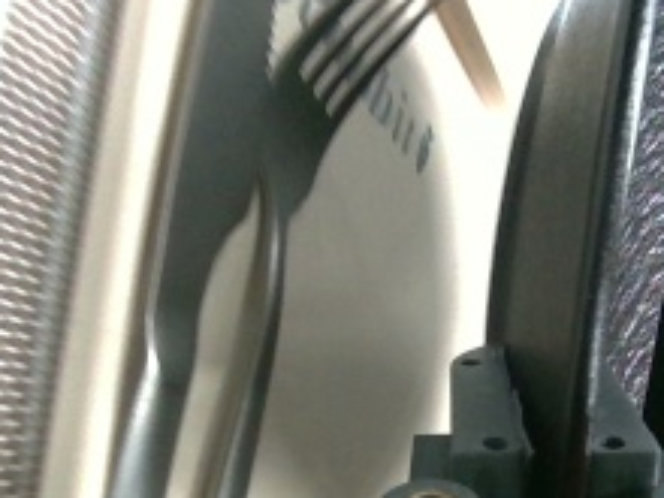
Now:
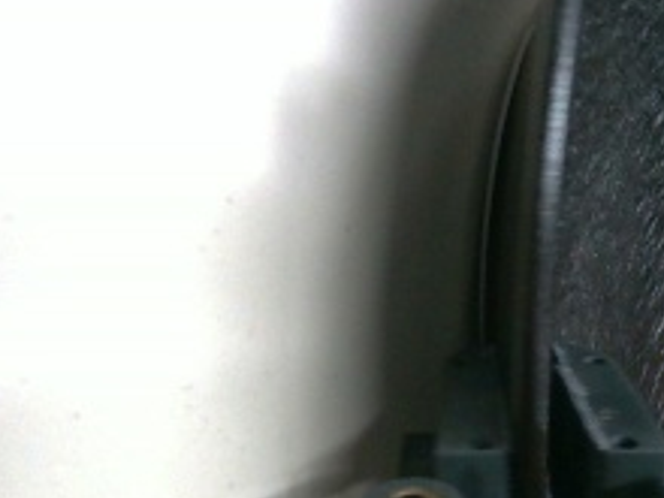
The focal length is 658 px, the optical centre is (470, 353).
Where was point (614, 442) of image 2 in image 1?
on the gripper
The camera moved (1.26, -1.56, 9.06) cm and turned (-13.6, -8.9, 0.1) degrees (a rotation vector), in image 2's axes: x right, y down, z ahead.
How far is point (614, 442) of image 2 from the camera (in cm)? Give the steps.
In image 1: it moves with the camera, so can't triangulate
Depth by eye ≈ 7.6 cm
